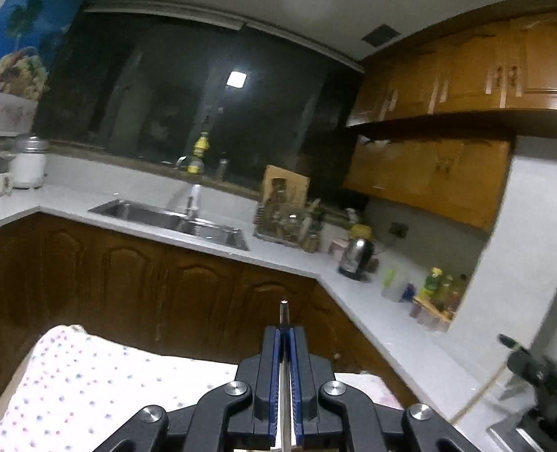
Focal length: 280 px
What's the distance from my viewpoint to pixel (x=244, y=244) in feet? Format: JSON
Answer:
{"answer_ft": 4.5}
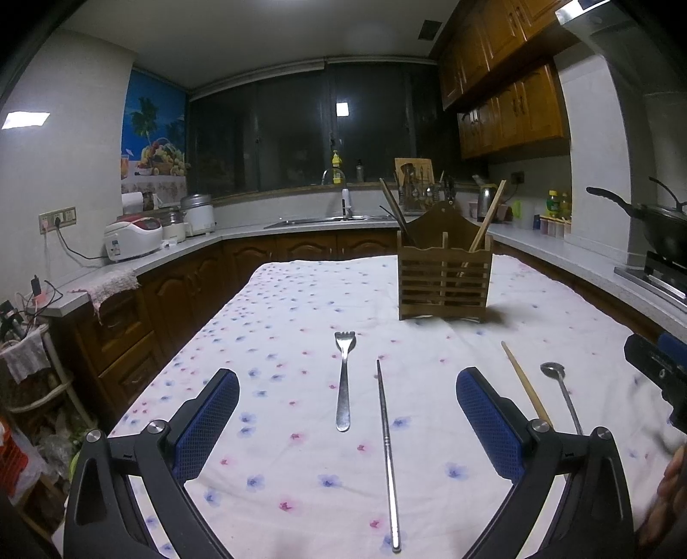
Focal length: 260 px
What's the distance from my viewpoint to the metal chopstick @ (x=388, y=452) in feet? Format: JSON
Answer:
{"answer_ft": 0.6}
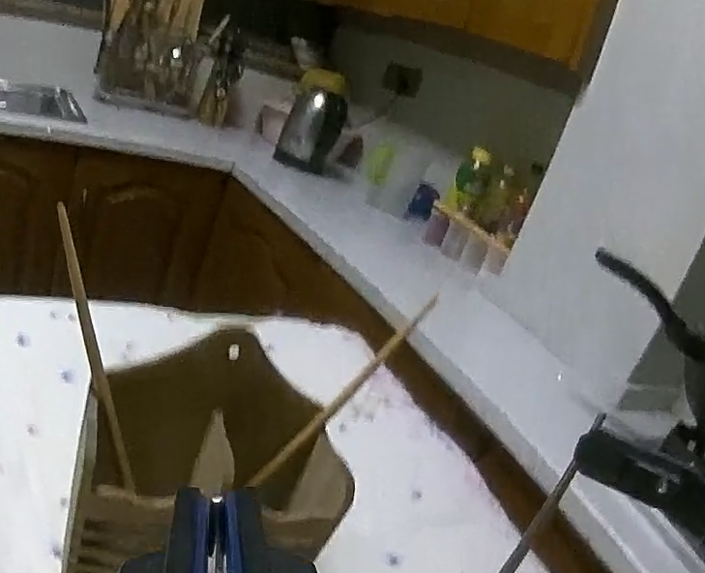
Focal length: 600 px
What's the distance from my viewpoint to the wooden utensil holder @ (x=218, y=467) in feet? Format: JSON
Answer:
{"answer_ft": 1.0}
